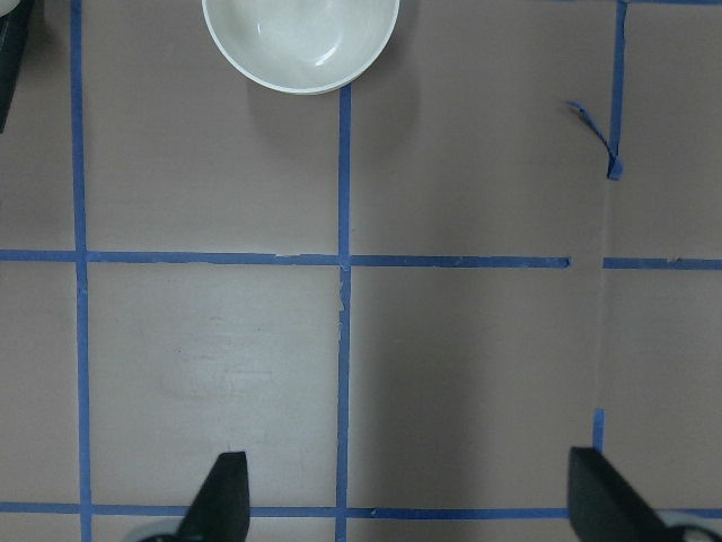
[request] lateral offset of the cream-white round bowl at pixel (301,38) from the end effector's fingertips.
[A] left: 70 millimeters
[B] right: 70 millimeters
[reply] A
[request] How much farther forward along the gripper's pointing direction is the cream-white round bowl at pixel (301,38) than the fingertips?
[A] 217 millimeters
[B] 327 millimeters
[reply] B
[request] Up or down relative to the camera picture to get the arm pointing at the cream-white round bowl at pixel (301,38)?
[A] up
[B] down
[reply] A
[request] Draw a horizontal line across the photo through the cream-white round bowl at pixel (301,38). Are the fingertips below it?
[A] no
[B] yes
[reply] B
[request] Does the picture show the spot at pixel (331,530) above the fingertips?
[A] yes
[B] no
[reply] B
